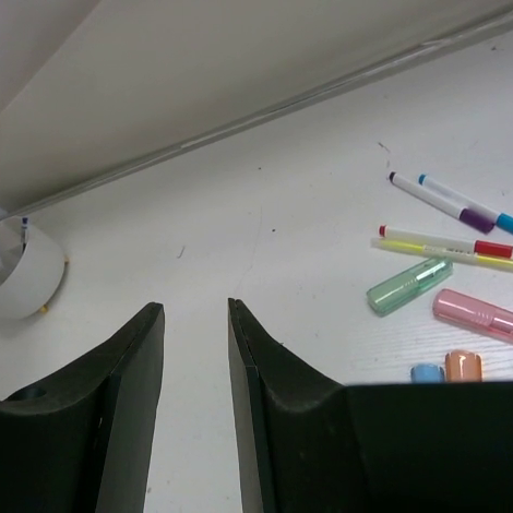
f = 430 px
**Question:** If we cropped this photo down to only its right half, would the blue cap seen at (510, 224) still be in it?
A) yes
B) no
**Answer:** A) yes

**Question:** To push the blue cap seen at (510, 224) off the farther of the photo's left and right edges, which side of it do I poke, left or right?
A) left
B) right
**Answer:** B) right

